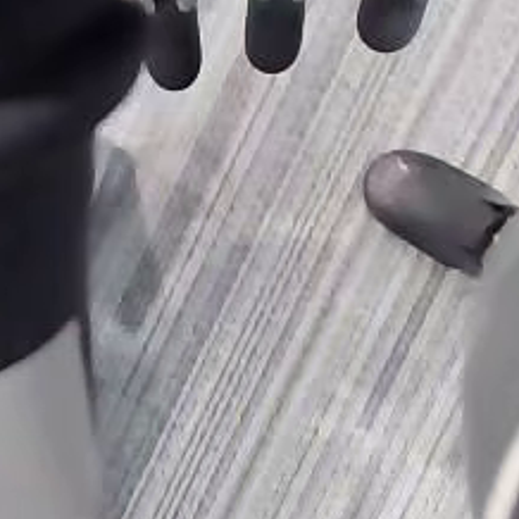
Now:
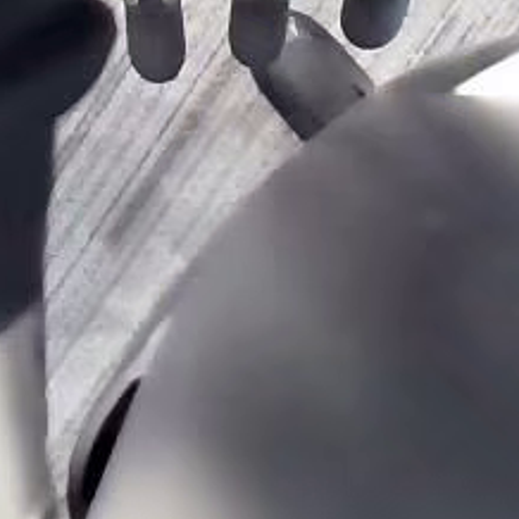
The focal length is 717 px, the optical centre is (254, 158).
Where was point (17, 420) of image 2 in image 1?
on the gripper
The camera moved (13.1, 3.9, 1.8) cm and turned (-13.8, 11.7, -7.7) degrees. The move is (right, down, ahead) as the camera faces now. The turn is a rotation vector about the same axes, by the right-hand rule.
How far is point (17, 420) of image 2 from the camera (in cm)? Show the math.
Same point in image 1: it moves with the camera, so can't triangulate
Depth ≈ 7.3 cm
